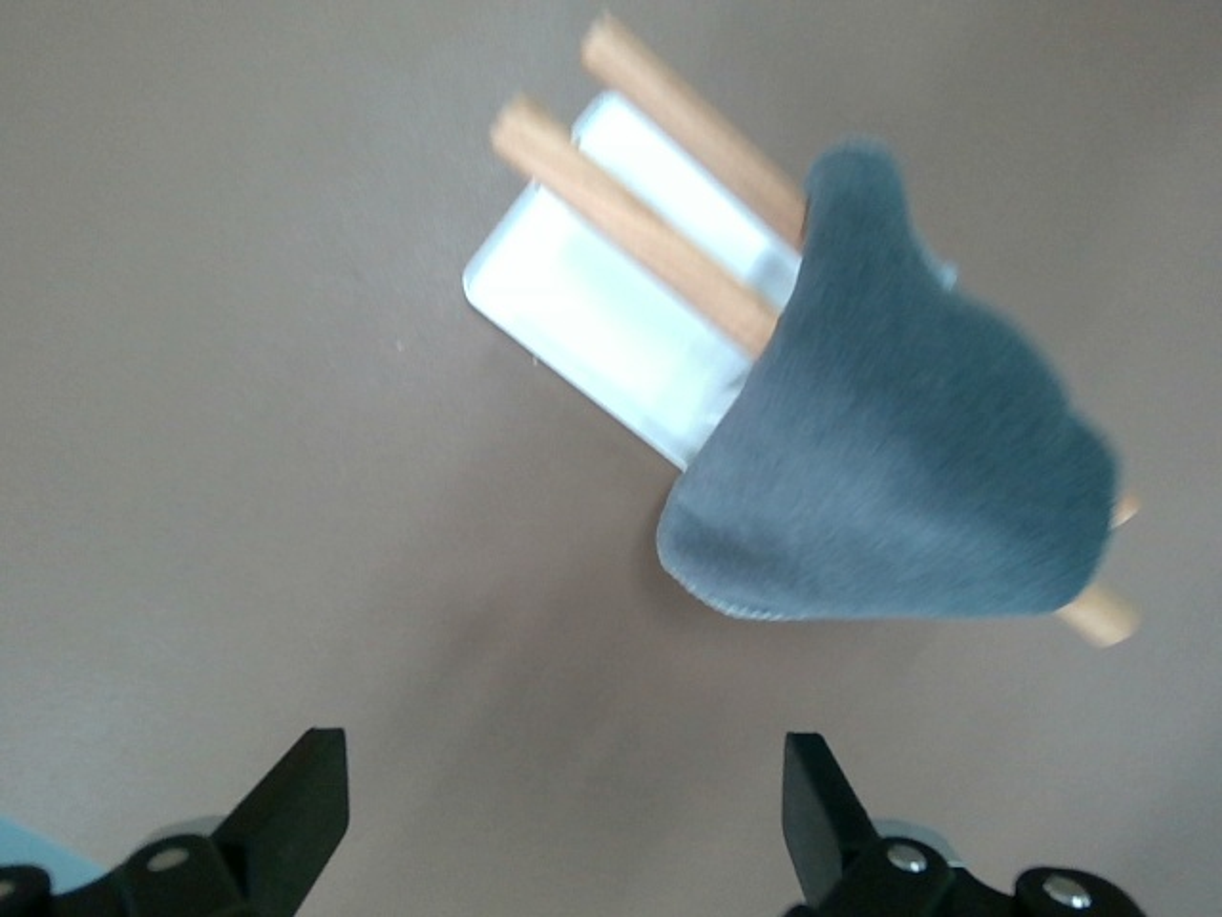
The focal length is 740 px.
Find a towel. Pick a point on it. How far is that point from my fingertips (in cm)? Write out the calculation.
Where the fingertips would meet: pixel (570, 746), depth ≈ 16.4 cm
Towel: pixel (898, 469), depth ≈ 19.0 cm
Ahead = object depth − fingertip depth = 19.0 − 16.4 = 2.6 cm
Right of the fingertips ≈ 8.3 cm
Down from the fingertips ≈ -6.2 cm
Straight-line distance = √(ahead² + right² + down²) = √(2.6² + 8.3² + (-6.2)²) = 10.7 cm
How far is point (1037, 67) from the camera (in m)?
0.332
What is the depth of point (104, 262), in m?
0.288
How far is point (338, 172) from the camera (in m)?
0.296
